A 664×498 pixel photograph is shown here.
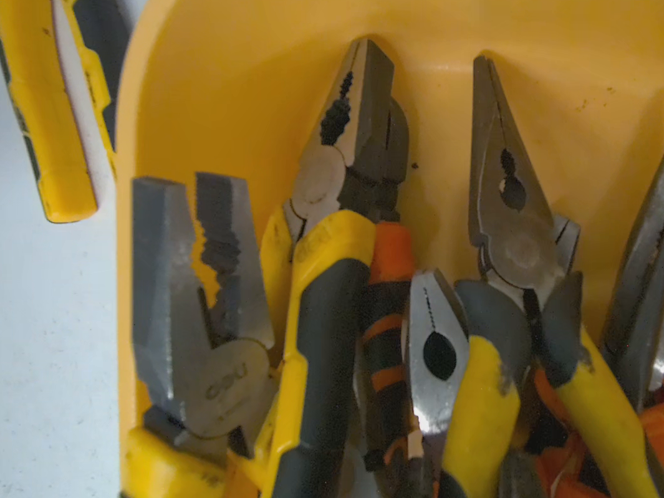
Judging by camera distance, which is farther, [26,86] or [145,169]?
[26,86]

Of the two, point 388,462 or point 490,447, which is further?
point 388,462

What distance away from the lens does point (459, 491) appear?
74mm

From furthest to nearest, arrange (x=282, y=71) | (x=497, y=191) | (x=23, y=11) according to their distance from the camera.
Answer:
(x=23, y=11), (x=282, y=71), (x=497, y=191)

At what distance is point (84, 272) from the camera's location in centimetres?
22.1

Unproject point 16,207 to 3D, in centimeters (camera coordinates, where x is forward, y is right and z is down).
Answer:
(23.3, -13.6, -1.8)

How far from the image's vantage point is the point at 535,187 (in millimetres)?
98

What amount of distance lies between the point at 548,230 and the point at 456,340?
0.113ft

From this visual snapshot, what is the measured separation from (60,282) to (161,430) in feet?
0.53

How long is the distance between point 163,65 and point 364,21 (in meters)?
0.05

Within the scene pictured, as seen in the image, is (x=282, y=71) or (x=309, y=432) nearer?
(x=309, y=432)

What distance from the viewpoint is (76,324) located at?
229mm

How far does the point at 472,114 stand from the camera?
4.28 inches

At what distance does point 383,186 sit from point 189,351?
0.06m

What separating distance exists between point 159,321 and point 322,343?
31 mm

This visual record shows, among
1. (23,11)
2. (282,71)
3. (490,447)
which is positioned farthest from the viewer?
(23,11)

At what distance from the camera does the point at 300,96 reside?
131mm

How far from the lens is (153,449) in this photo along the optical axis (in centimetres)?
9.2

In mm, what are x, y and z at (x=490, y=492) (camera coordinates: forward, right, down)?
(73, 29, 41)

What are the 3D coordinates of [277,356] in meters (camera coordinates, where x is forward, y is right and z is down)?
(0.109, -0.012, 0.024)

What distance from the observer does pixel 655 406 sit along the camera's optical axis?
9.6cm

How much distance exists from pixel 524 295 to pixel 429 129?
6.4cm

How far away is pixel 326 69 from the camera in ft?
0.42
